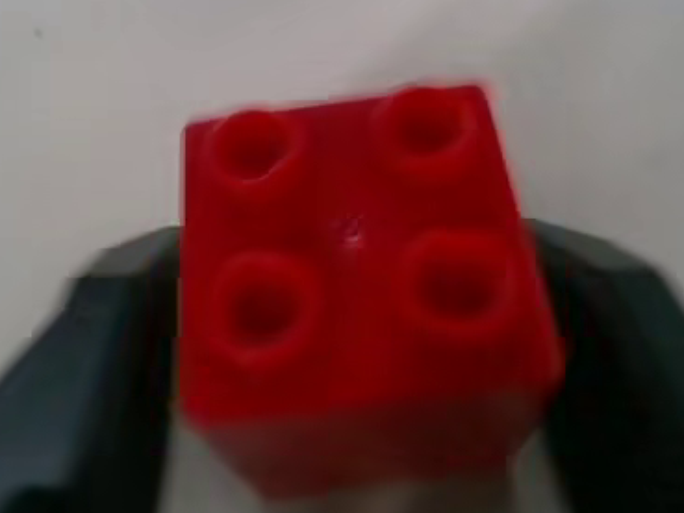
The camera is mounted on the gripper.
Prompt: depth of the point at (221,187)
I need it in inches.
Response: 3.0 inches.

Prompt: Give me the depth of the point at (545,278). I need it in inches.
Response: 3.4 inches.

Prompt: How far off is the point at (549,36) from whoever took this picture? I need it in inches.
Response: 5.0 inches.

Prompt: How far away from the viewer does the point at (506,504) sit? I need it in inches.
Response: 3.6 inches.

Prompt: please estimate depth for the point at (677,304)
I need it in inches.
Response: 2.9 inches.

